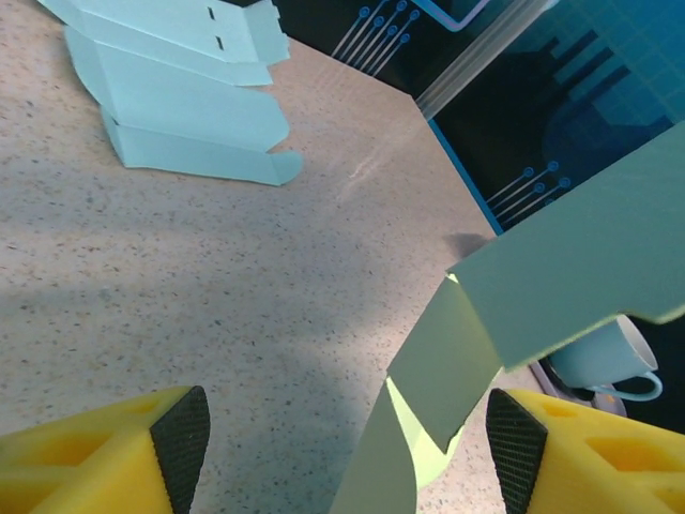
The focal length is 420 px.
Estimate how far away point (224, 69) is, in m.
0.46
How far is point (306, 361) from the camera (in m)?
0.32
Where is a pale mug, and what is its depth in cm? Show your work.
Pixel: (609, 359)
Opposite edges: (580, 388), (650, 350)
Span in the image = sqrt((650 - 580)^2 + (388 - 350)^2) = 80 px
Real span ≈ 10.1 cm
Depth = focal length * real span / span in the image = 420 * 10.1 / 80 = 53.0 cm
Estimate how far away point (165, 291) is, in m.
0.28
